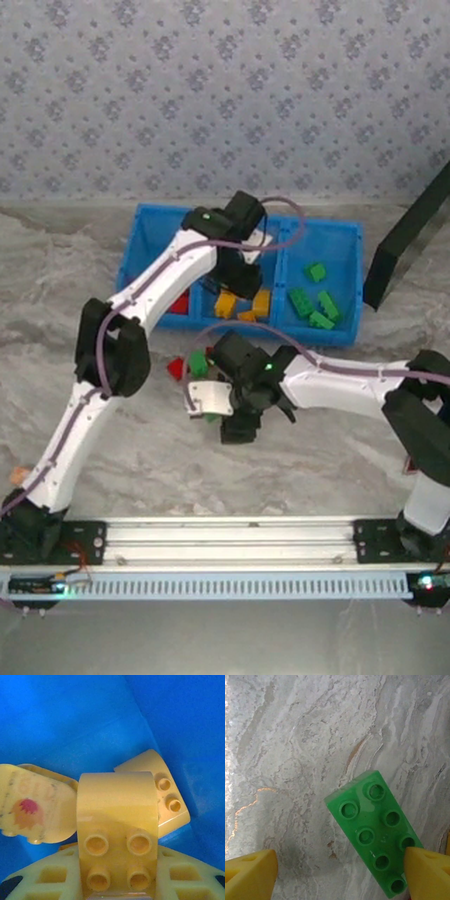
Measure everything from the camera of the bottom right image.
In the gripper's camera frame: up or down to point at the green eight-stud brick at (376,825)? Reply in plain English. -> Head up to aim at the green eight-stud brick at (376,825).
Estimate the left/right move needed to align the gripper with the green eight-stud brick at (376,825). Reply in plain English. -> Looks like 0.018 m to the right.
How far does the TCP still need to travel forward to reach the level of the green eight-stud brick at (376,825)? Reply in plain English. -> That'd be 0.007 m.
